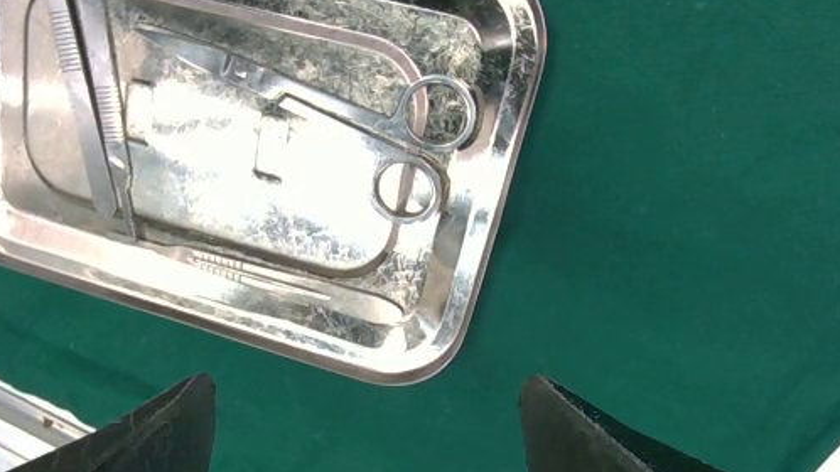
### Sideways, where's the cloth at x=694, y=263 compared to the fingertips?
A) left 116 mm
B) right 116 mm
B)

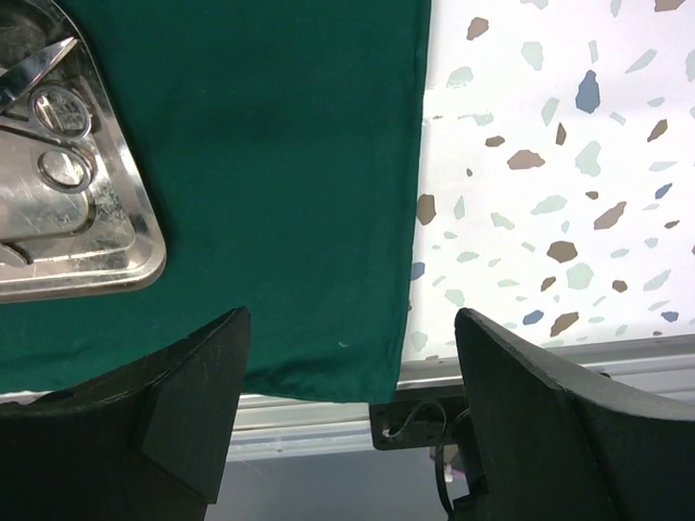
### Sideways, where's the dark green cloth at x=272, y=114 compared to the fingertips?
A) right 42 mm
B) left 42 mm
B)

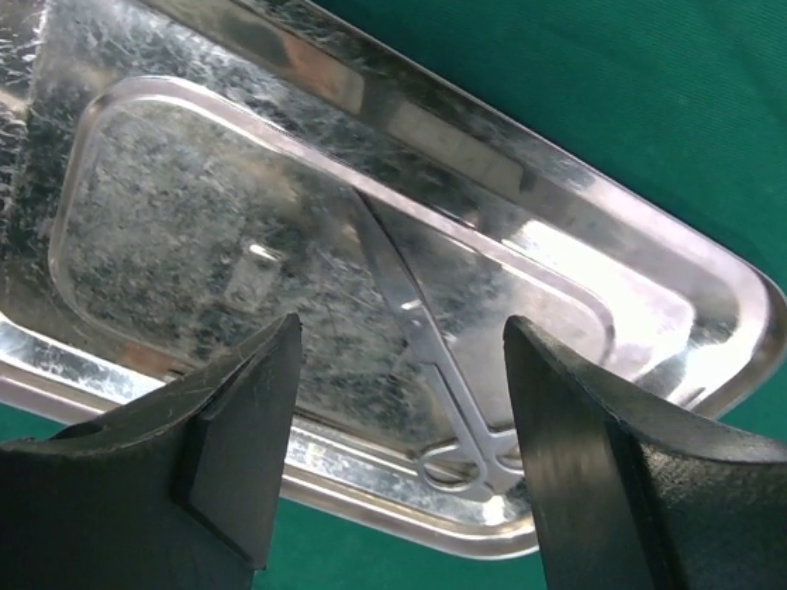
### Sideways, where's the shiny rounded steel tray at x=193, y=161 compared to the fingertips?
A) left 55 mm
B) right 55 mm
A)

